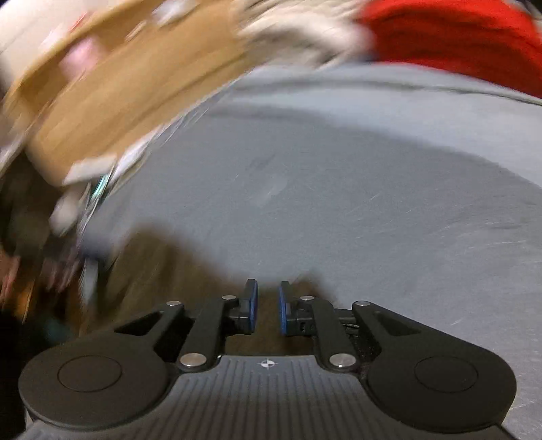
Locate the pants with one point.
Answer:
[162,270]

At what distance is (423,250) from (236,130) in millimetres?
560

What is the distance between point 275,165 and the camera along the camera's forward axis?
0.47 metres

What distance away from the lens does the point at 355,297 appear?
25.4 cm

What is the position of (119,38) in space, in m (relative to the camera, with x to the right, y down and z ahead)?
(-0.595, -0.731, 0.646)

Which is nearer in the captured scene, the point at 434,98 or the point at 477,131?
the point at 477,131

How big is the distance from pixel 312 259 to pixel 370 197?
12.4 centimetres

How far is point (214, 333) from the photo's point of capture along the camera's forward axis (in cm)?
7.1

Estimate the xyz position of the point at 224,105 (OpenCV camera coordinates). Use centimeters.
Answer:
(-17.8, -45.1, 86.0)

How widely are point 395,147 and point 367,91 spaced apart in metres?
0.26

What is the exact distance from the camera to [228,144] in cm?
61.2

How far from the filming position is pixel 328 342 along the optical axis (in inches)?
2.59

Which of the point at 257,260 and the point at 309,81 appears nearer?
the point at 257,260

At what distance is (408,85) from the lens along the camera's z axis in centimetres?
50.7

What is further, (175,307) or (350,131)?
(350,131)

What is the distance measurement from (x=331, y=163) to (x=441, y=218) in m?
0.21

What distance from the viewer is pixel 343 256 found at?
0.960ft

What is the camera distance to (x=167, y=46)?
0.75 metres
